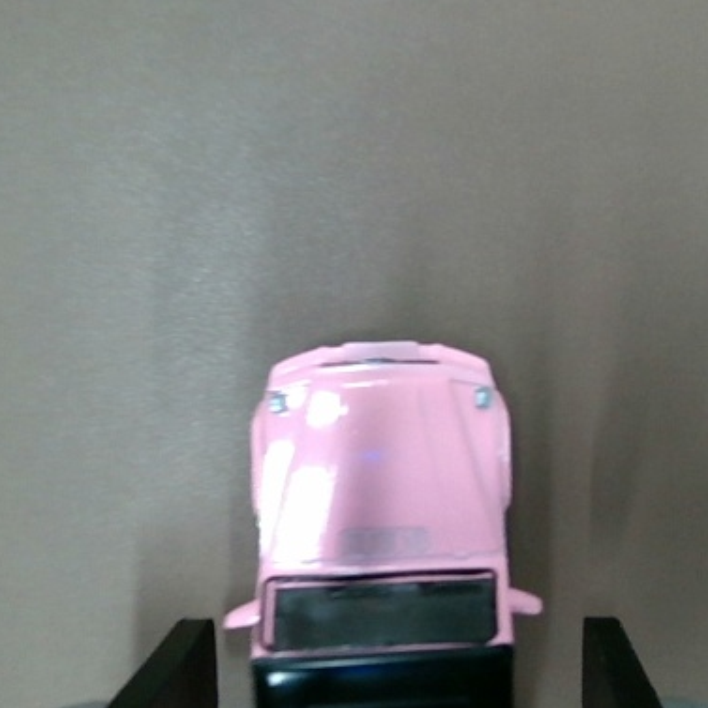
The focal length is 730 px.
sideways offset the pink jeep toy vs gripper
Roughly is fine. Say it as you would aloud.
one millimetre to the left
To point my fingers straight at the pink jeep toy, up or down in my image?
up
